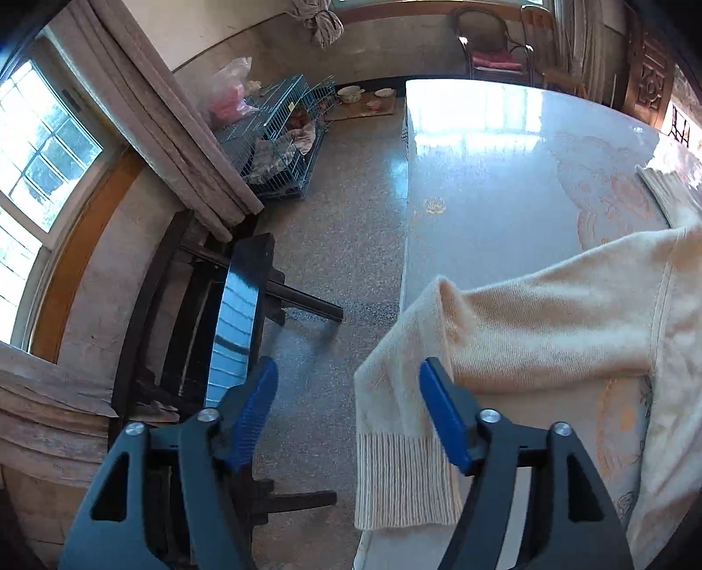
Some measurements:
At what distance from the camera does the spot at pixel (288, 244) appear? No need to be exact. Tell me briefly.
Looks like 1453 mm.
Between the spot at pixel (504, 488) and the spot at pixel (276, 353), which is at greater depth? Answer in a sentence.
The spot at pixel (276, 353) is farther.
how far is the spot at pixel (227, 455) from the spot at pixel (504, 488) in real life
No need to be exact. Tell me briefly.
Around 75 mm, point to point.
